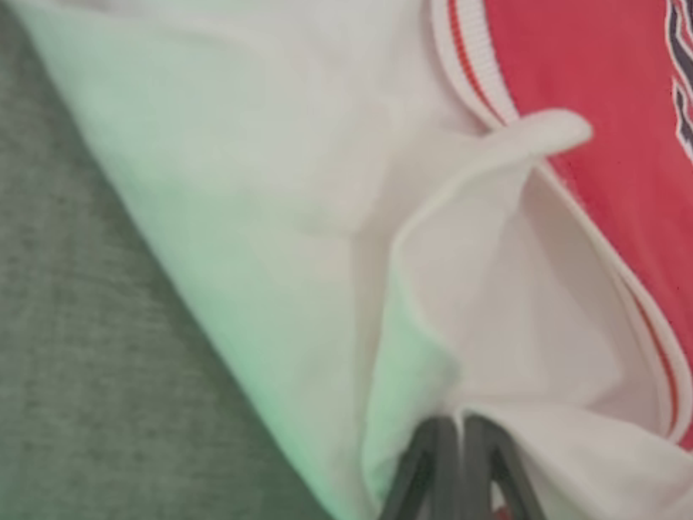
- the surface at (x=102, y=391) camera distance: 9 centimetres
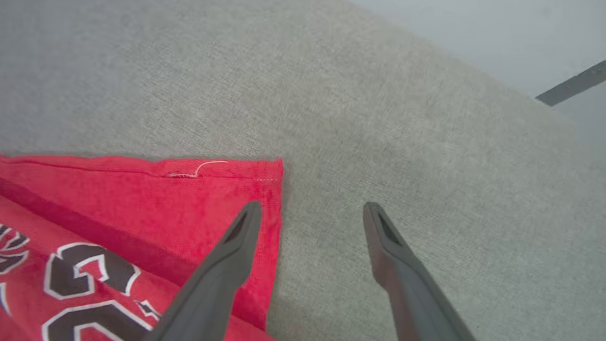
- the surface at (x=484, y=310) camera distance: 18 centimetres
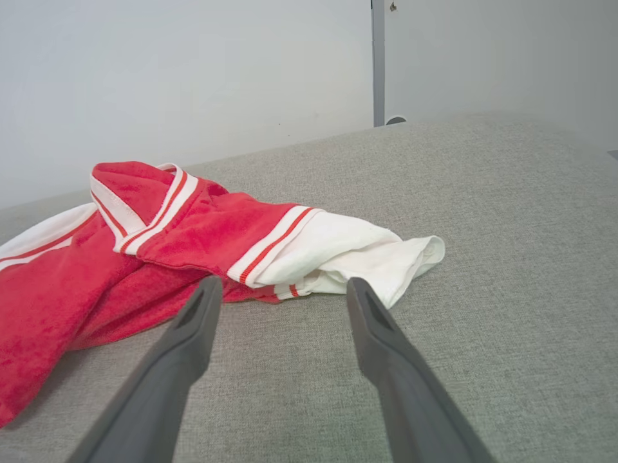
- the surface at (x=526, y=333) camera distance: 18 centimetres
